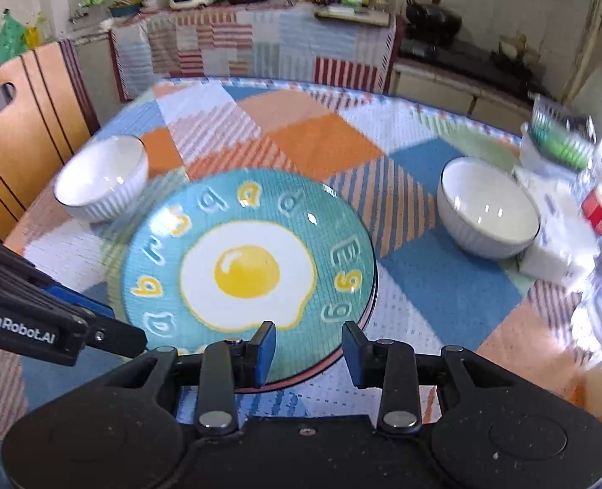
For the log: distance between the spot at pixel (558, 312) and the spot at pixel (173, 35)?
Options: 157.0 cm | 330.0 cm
157.0 cm

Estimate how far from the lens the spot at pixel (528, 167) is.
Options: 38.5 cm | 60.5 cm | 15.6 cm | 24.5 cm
38.5 cm

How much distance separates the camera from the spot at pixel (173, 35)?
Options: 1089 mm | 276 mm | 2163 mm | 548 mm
1089 mm

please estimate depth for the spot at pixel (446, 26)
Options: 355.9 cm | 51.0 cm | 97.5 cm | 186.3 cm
97.5 cm

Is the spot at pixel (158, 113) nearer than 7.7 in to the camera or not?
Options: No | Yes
No

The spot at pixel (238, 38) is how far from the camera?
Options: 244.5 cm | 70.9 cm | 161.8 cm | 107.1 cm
107.1 cm

